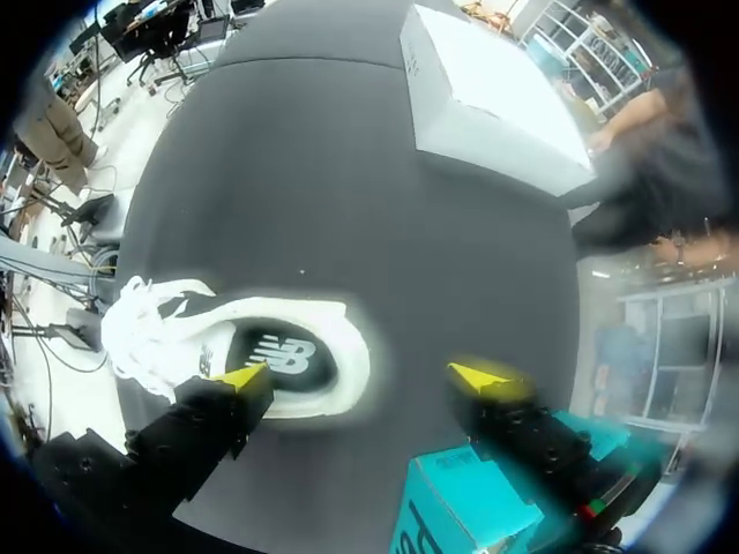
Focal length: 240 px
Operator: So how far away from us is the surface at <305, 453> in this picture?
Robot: 21.0 cm
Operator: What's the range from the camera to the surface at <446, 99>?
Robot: 19.4 cm
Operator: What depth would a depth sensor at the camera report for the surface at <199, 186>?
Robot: 23.0 cm
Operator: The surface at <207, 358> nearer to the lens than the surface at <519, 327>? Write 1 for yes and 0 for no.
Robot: 1
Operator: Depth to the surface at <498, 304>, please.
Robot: 26.4 cm
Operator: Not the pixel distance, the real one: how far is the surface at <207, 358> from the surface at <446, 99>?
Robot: 31.3 cm
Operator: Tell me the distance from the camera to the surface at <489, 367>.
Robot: 25.3 cm
